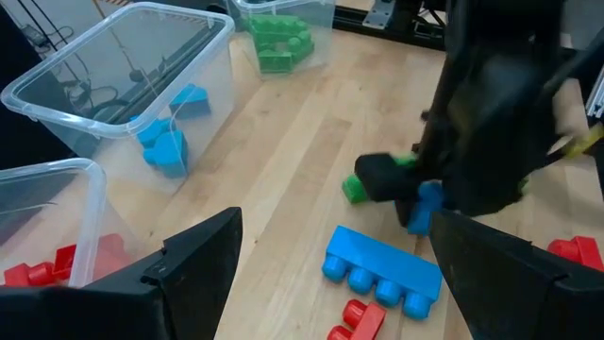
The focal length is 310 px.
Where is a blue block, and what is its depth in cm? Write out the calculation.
Pixel: (408, 278)
Edges: (328, 247), (437, 297)
Size in the image = √((437 − 328)² + (297 − 247)²) = 120 px
True size ≈ 12.7 cm
Distance = focal length × true size / size in the image = 310 × 12.7 / 120 = 32.8 cm
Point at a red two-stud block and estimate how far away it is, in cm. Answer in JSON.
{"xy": [363, 316], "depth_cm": 31.2}
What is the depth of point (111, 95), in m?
0.47
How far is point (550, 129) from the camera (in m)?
0.21
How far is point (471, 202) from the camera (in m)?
0.27
